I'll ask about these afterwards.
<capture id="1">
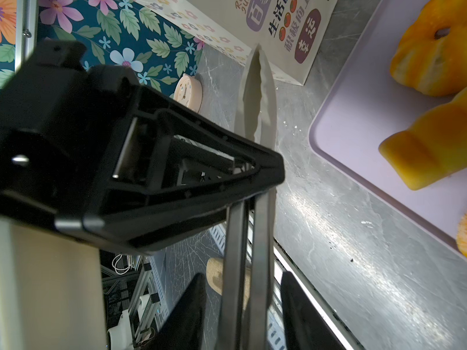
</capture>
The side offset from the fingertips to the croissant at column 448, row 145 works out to 6.5in to the right.
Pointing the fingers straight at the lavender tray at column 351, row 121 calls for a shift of 6.3in to the right and 0.7in up.
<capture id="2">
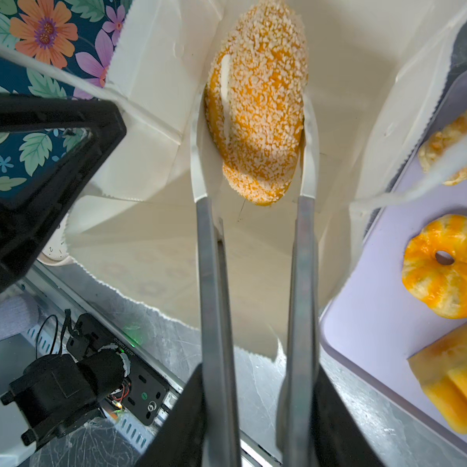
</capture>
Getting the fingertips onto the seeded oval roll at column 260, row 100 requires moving 0.1in to the right, 3.2in up and 3.4in forward.
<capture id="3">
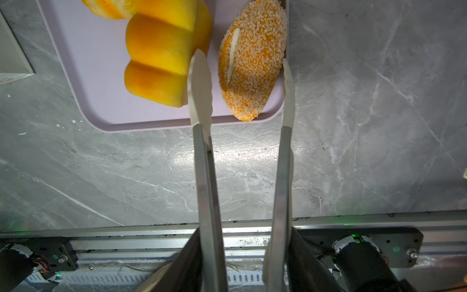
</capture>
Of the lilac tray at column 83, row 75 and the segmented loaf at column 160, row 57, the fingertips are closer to the segmented loaf.
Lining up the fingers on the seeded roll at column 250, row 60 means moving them 0.3in to the right and 3.2in up.
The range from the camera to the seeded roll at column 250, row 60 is 5.8in.
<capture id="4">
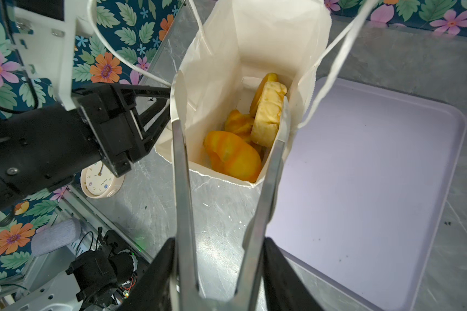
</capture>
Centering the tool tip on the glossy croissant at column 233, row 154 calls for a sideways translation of 1.1in to the right.
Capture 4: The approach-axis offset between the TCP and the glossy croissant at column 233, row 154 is 7.1in.
